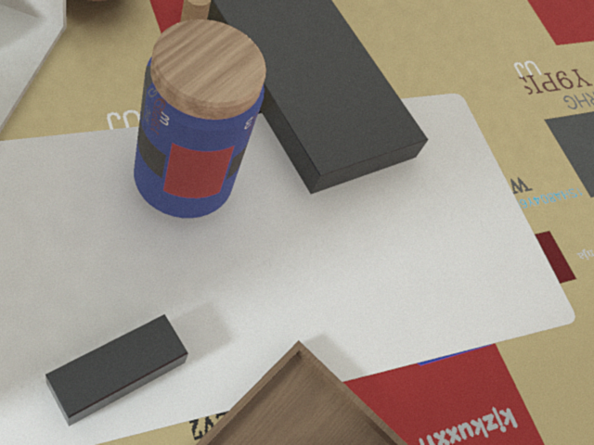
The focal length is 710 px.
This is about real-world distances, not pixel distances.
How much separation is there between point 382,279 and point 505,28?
0.33m

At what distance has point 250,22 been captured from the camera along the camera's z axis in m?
0.58

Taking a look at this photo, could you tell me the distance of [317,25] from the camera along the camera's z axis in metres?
0.60

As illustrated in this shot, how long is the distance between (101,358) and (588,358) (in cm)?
35.3

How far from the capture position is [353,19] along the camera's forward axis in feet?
2.14

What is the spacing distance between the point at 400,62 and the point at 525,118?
0.12m

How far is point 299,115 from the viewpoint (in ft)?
1.78

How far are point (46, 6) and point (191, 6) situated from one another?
0.364 ft

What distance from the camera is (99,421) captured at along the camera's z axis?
0.42 m

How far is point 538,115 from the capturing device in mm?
651

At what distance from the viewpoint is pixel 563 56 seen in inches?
27.66

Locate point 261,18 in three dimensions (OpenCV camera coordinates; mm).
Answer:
(-30, -169, 583)

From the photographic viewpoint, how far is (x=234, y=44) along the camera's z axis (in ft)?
1.38

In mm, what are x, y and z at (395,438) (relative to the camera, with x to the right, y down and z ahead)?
(62, 137, 451)

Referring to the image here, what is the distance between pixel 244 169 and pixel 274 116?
5.0cm

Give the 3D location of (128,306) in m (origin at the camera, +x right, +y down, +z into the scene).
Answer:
(-0.110, 0.055, 0.460)

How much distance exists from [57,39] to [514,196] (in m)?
0.39

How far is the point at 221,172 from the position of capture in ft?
1.50
